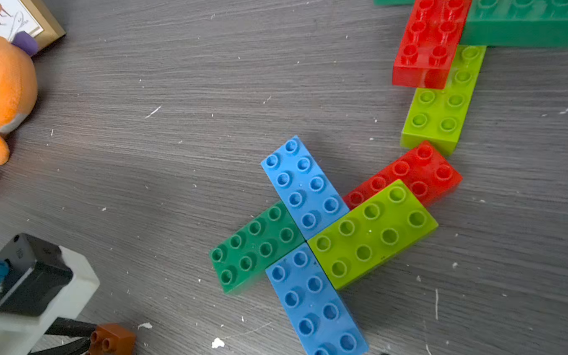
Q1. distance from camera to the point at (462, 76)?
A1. 7.9 in.

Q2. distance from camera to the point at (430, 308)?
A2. 7.0 in.

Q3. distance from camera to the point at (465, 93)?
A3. 7.8 in.

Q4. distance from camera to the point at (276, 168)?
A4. 7.8 in.

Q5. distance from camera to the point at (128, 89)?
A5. 13.8 in.

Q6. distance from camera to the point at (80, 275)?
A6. 5.8 in.

